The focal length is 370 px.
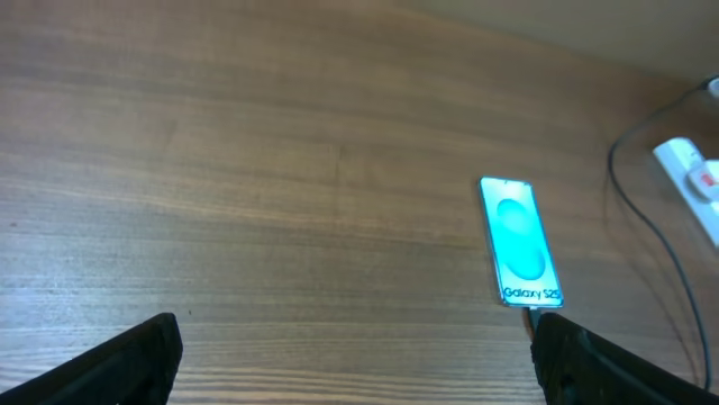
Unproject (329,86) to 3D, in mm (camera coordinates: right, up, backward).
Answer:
(-37, 141, -438)

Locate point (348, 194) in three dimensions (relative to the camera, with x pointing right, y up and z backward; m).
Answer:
(-0.012, 0.009, -0.371)

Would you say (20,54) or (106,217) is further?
(20,54)

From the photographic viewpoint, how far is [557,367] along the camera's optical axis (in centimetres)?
8.5

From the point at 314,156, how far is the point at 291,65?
0.439 feet

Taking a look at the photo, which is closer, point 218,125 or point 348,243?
point 348,243

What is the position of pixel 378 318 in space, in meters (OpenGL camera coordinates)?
(0.015, -0.100, -0.316)

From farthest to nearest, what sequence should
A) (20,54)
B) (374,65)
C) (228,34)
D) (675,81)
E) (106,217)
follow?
1. (675,81)
2. (374,65)
3. (228,34)
4. (20,54)
5. (106,217)

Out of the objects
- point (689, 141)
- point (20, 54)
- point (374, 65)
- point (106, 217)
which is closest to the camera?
point (106, 217)

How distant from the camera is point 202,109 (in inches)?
14.74

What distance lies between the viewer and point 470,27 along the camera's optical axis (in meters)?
0.58

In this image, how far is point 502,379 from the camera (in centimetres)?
31.9

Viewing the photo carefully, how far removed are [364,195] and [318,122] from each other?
0.332 ft

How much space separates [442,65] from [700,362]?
458mm

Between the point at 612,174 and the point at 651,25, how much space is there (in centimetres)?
30.7

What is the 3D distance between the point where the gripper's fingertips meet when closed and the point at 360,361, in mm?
221

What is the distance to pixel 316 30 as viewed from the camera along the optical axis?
479 mm

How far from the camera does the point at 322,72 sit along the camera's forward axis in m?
0.45

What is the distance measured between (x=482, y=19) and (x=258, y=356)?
1.918ft

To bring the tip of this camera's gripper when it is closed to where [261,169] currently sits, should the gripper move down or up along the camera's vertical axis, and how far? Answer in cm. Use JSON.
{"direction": "up", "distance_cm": 6.7}

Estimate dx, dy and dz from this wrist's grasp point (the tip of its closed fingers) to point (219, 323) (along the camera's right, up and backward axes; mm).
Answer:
(-108, -59, -186)

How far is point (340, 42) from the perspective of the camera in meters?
0.48

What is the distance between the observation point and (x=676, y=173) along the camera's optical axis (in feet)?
1.71

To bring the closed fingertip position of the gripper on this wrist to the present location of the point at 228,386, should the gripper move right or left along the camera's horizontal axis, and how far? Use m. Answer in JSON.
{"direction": "left", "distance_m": 0.095}

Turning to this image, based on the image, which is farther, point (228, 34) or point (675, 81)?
point (675, 81)

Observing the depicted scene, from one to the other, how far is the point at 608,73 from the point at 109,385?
785mm

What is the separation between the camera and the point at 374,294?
1.070 ft
